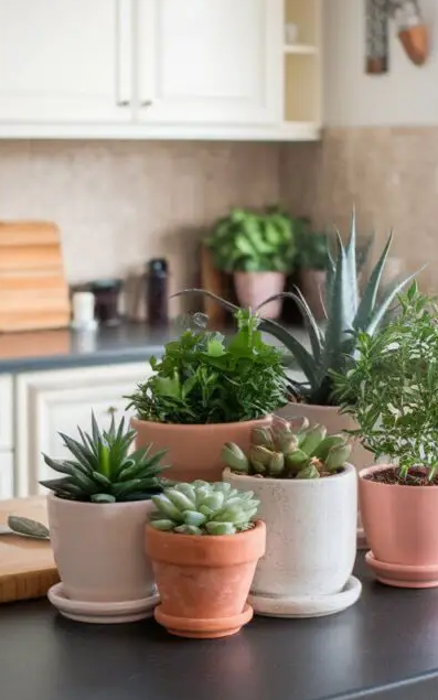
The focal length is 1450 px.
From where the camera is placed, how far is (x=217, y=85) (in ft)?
14.3

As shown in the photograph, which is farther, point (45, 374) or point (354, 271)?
point (45, 374)

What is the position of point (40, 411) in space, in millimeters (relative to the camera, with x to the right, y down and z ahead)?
(-466, 161, 3806)

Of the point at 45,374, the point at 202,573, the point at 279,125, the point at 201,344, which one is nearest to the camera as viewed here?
the point at 202,573

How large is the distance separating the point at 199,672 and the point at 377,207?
3329 millimetres

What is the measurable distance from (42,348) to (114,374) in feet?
0.67

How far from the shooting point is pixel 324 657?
4.57 ft

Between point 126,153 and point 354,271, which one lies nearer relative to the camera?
point 354,271

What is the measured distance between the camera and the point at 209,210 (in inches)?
190

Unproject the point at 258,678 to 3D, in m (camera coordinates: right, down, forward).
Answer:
(0.04, 0.30, 1.34)

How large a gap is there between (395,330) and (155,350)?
241 cm

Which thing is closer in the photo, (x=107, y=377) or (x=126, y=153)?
(x=107, y=377)

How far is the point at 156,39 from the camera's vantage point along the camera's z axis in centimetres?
423

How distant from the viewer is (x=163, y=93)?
4.26 m

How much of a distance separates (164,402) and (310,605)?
0.31 m

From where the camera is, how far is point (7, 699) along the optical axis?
129cm

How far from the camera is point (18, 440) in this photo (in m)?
3.80

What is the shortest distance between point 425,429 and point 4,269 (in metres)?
2.92

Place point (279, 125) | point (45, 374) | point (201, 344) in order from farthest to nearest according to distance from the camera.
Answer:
point (279, 125), point (45, 374), point (201, 344)

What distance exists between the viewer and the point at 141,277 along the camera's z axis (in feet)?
15.4

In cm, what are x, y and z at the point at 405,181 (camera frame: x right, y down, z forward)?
(57, -52, 443)

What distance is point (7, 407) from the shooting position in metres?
3.77

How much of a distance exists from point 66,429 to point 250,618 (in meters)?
2.42
